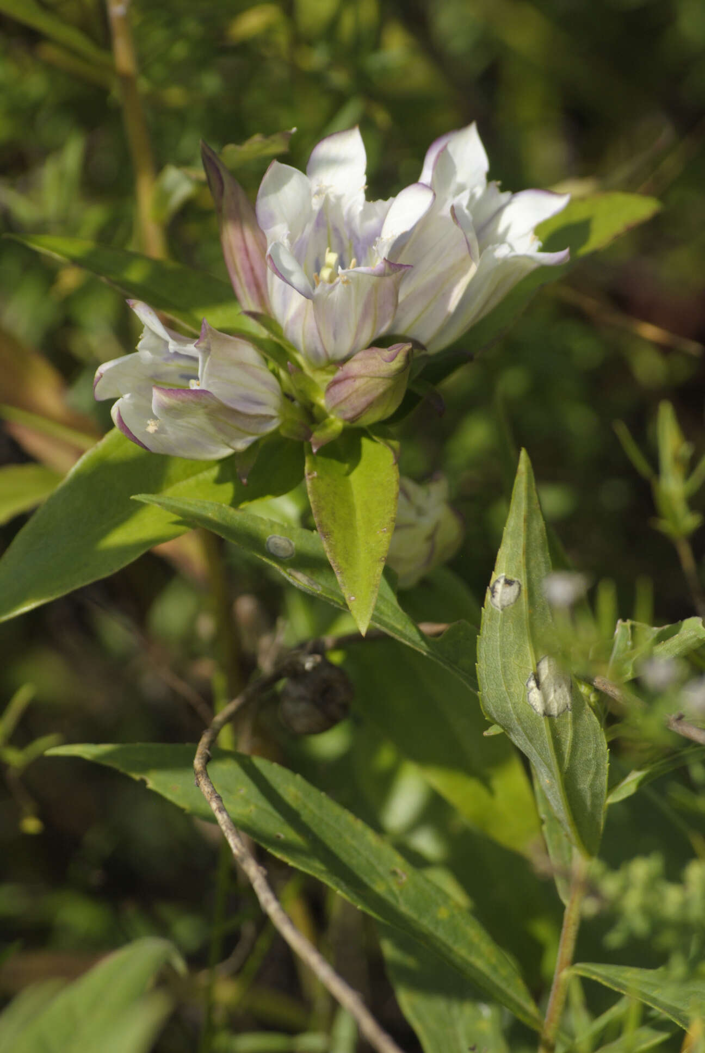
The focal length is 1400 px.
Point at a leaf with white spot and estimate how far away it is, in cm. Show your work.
Position in the image: (537, 676)
Endpoints: (521, 455), (582, 850)
Span in pixels = sqrt((582 - 521)**2 + (850 - 455)**2) = 400 px
Actual span ~ 5.1 cm
Depth = focal length * actual span / span in pixels = 1400 * 5.1 / 400 = 17.8 cm
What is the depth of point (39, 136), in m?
0.344
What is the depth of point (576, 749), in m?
0.181
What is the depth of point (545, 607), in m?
0.175
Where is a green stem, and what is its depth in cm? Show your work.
Position in the image: (224, 640)
Endpoints: (208, 531), (243, 752)
Span in pixels = sqrt((243 - 208)**2 + (752 - 531)**2) = 224 px
Actual span ~ 4.3 cm
Depth = focal length * actual span / span in pixels = 1400 * 4.3 / 224 = 26.9 cm
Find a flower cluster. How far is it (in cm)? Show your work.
Position in the image: (332, 295)
Endpoints: (120, 427), (556, 194)
Span in pixels = sqrt((556 - 120)**2 + (427 - 194)**2) = 494 px
Actual span ~ 7.1 cm
Depth = focal length * actual span / span in pixels = 1400 * 7.1 / 494 = 20.1 cm
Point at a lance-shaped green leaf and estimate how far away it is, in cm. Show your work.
Position in the image: (330, 853)
Endpoints: (60, 748), (537, 1013)
Span in pixels = sqrt((537 - 60)**2 + (1013 - 748)**2) = 546 px
Actual span ~ 7.9 cm
Depth = focal length * actual span / span in pixels = 1400 * 7.9 / 546 = 20.3 cm
